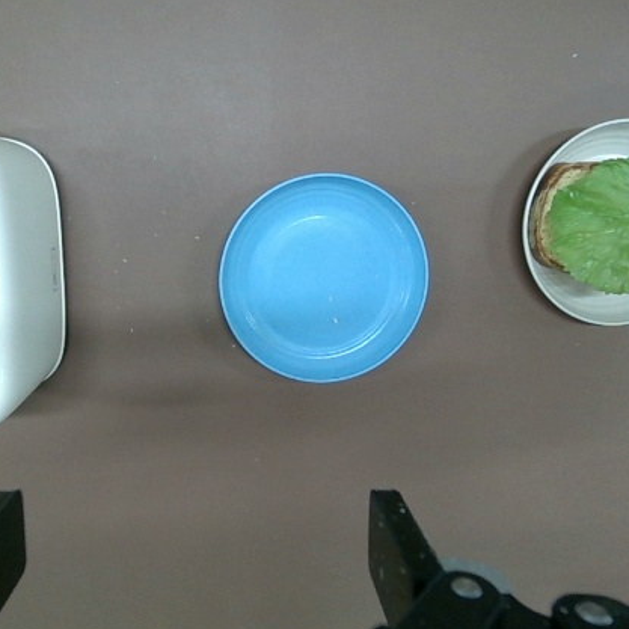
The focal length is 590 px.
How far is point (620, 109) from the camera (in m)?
0.566
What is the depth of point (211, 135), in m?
0.549
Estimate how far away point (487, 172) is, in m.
0.568
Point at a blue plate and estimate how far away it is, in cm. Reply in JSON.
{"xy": [323, 285], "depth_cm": 56.8}
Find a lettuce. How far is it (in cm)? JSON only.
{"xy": [614, 237], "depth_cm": 54.4}
